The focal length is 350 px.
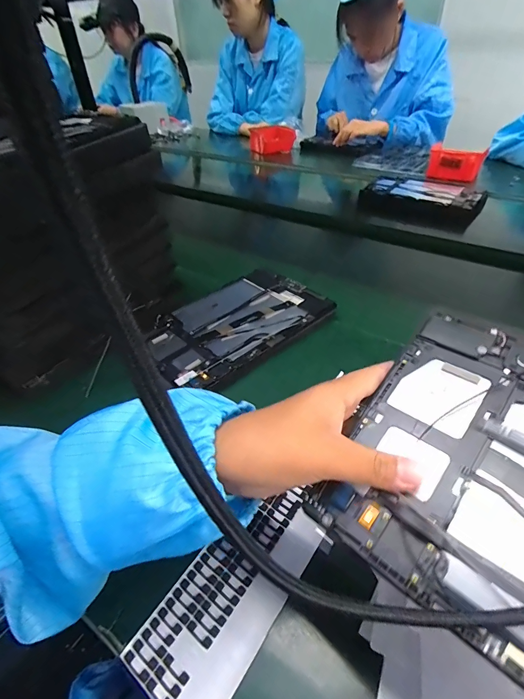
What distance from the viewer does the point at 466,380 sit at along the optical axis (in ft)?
0.661

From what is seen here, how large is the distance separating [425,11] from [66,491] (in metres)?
2.329

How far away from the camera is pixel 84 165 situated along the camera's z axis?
327mm

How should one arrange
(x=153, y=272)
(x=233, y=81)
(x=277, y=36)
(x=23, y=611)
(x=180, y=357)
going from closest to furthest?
(x=23, y=611)
(x=180, y=357)
(x=153, y=272)
(x=277, y=36)
(x=233, y=81)

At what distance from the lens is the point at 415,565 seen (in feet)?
0.510

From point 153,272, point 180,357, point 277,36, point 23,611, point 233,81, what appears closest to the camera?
point 23,611

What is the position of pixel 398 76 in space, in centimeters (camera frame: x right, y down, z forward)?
(44.5, -89.1, 115.8)

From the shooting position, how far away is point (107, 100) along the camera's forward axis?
1772mm

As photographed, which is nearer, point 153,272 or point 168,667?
point 168,667

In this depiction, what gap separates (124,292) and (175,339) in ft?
0.284

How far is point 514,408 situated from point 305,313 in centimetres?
30.5

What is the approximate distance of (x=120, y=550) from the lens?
0.172 m

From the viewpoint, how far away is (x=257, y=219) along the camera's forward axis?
4.207ft

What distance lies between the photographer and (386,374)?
0.716 feet

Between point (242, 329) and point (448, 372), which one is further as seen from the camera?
point (242, 329)

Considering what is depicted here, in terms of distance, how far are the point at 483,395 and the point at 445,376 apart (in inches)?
0.83

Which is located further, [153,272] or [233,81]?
[233,81]

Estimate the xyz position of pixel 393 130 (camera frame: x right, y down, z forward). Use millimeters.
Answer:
(426, -711, 1150)

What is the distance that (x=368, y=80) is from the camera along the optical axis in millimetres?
1218

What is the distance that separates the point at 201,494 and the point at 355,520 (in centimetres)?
11.3

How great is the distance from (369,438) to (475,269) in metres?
1.362

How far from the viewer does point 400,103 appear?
1.195m

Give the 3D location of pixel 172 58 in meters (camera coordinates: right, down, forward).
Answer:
(-0.417, -1.361, 1.661)
